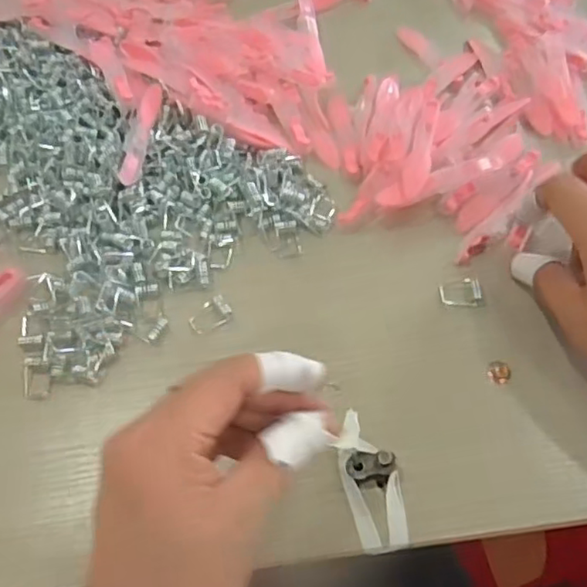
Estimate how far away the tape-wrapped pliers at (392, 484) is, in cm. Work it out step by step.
Edge pixels: (352, 409), (389, 550)
Real span parallel to the image plane ≈ 6.8 cm
Apparent span = √((389 - 352)² + (550 - 409)²) = 146 px
Focal length ≈ 620 px
Distance from the camera = focal length × real span / apparent span = 620 × 6.8 / 146 = 28.9 cm
